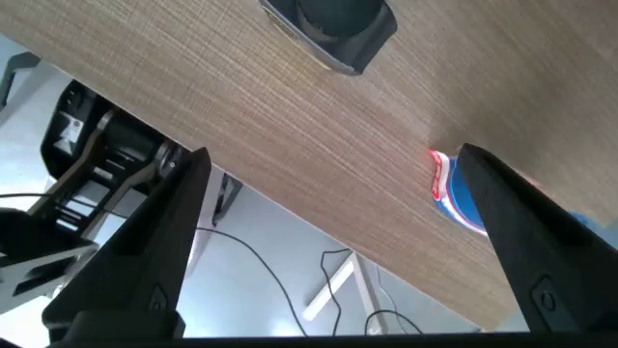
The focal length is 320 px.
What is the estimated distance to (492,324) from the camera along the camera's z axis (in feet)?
1.114

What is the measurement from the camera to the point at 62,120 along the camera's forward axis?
0.818 m

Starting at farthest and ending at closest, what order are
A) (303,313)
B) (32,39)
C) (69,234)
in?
1. (303,313)
2. (69,234)
3. (32,39)

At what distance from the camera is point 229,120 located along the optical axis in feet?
0.820

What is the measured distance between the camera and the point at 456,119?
259 mm

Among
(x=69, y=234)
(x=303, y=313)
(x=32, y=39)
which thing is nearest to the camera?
(x=32, y=39)

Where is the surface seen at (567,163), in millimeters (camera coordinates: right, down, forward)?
(231, -8, 278)

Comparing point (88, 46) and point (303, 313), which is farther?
point (303, 313)

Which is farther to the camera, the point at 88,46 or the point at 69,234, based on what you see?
the point at 69,234

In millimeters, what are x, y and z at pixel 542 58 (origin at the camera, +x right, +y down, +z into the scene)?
(186, -90, 247)

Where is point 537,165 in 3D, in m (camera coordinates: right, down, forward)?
(0.203, -0.006, 0.276)

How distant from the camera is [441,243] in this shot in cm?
29.6

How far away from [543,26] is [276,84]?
0.209 metres

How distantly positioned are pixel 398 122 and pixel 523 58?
109mm

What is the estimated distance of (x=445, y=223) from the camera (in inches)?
11.38

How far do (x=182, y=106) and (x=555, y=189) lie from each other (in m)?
0.333

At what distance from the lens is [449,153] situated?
0.877ft

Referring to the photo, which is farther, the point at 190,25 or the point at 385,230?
the point at 385,230

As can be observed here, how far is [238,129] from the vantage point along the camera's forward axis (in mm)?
252

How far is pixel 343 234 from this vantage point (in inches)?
11.26

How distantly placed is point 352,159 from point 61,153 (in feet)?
2.965

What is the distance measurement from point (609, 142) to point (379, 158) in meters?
0.203
